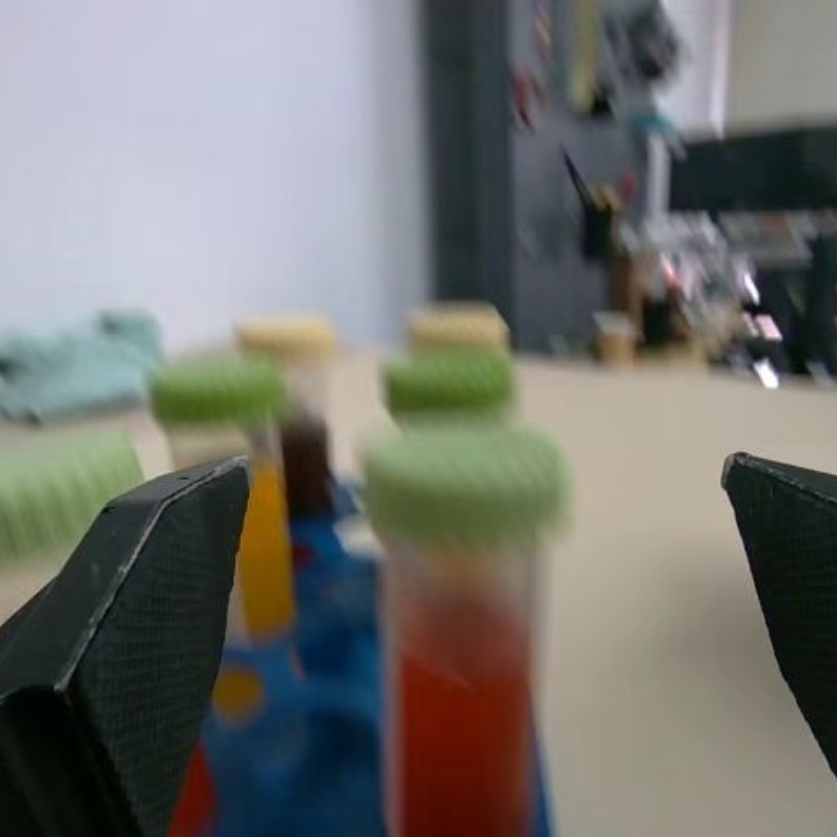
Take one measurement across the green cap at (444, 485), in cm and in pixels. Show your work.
Real span ~ 3.3 cm
Edge pixels: (367, 485), (567, 485)
Span in pixels = 567 - 367 = 200 px
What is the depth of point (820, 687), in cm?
7.7
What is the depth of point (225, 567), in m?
0.092
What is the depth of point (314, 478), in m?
0.256
